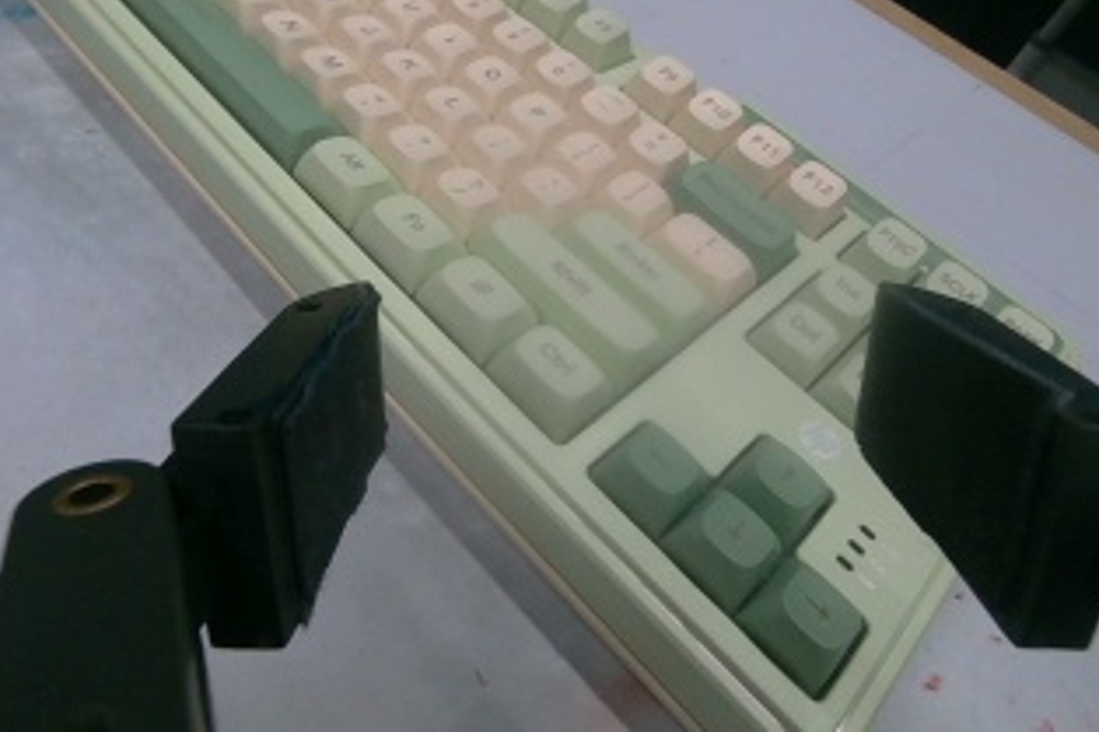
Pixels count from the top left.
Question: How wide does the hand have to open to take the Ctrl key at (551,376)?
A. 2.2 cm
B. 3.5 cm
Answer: A.

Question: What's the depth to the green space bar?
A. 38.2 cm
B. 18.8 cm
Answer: B.

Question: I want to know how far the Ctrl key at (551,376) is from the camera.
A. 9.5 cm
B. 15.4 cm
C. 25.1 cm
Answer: B.

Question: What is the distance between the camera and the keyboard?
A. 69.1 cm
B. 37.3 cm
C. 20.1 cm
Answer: C.

